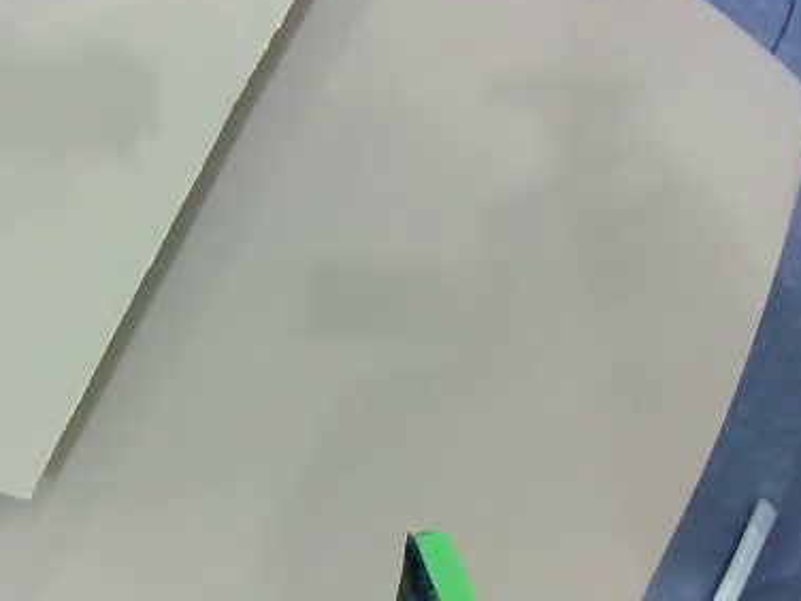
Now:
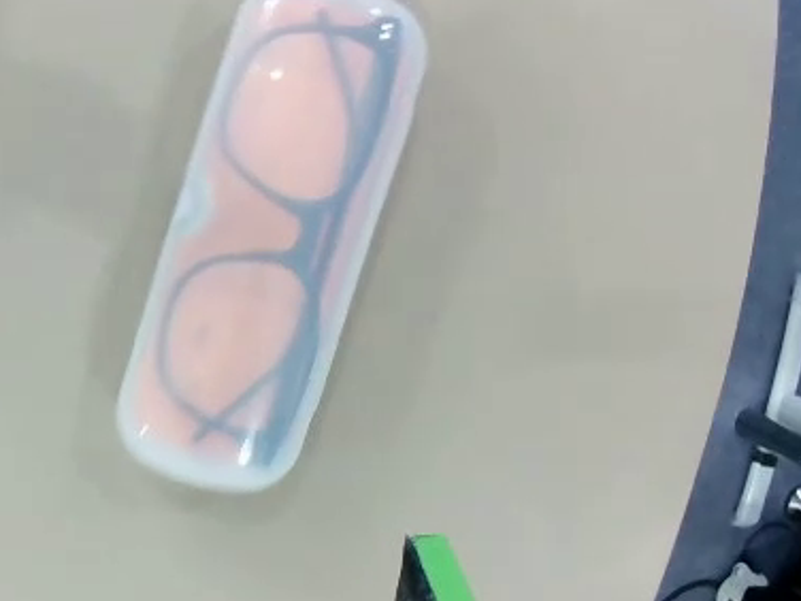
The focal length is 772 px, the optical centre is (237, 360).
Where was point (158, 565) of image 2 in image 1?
[295, 512]
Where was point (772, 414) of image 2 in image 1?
out of view
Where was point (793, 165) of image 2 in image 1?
[777, 400]
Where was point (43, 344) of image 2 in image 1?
[268, 331]
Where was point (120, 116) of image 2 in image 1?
[361, 198]
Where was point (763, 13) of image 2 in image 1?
[772, 242]
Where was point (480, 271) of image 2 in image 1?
[555, 365]
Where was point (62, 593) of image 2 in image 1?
[217, 517]
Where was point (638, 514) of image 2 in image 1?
[621, 566]
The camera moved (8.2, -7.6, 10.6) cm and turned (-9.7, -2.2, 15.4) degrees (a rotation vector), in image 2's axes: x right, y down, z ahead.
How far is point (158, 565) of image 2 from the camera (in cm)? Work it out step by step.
Match in image 1: (295, 512)
Lens distortion: small
Without the rotation = (295, 512) rotated by (9.7, 2.2, -15.4) degrees = (344, 357)
Disparity in y = 357 − 565 = -208 px
Pixels from centre = 357 − 360 = -3 px
Depth = (focal length × move down − pixels from centre × move ahead) / disparity = (772 × (-7.6) − (-3) × 10.6) / (-208) = (-5867.2 − (-31.8)) / (-208) = -5835.4 / (-208) = 28.1 cm
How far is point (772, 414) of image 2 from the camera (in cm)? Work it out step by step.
Match in image 1: out of view, so can't triangulate
Depth by eye ≈ 120.7 cm
